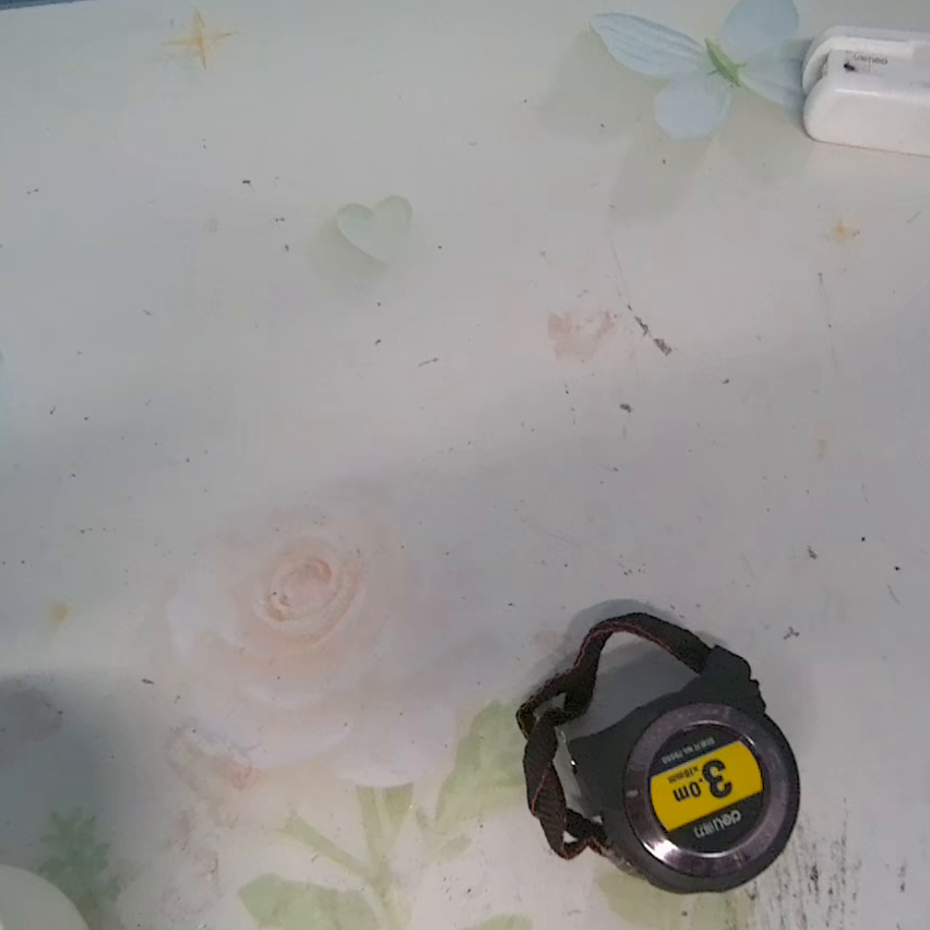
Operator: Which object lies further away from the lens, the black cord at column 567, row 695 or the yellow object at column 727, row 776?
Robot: The black cord is more distant.
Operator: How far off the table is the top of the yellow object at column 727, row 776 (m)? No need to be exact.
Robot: It reaches 0.04 metres.
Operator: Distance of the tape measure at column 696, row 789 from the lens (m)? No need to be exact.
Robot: That's 0.22 metres.
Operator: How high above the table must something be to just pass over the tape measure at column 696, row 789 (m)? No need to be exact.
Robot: It reaches 0.04 metres.
